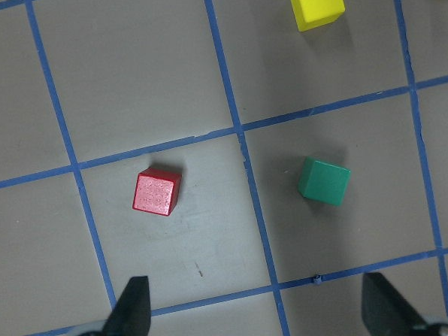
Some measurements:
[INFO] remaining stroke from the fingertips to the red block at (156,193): 28.5 centimetres.
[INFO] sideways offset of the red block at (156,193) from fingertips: Left: 10.3 centimetres.
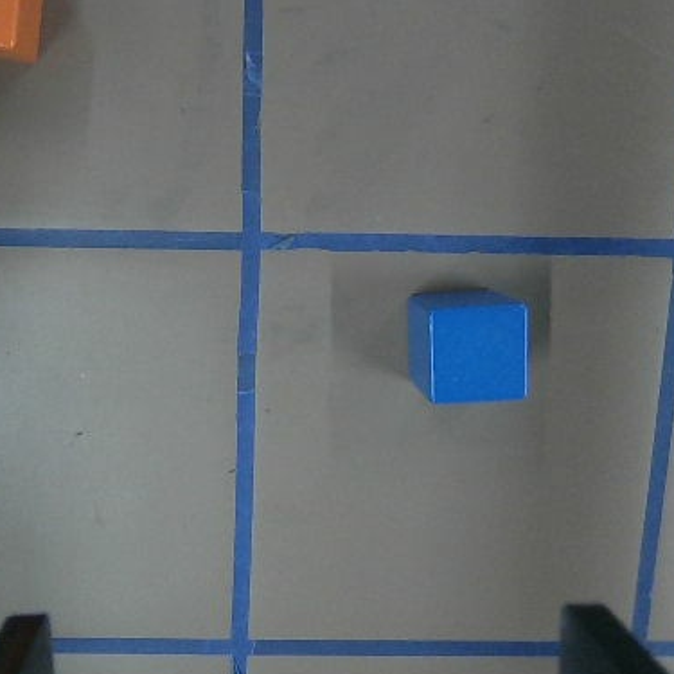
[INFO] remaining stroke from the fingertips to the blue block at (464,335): 25.4 centimetres.
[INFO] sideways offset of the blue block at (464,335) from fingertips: Right: 9.7 centimetres.
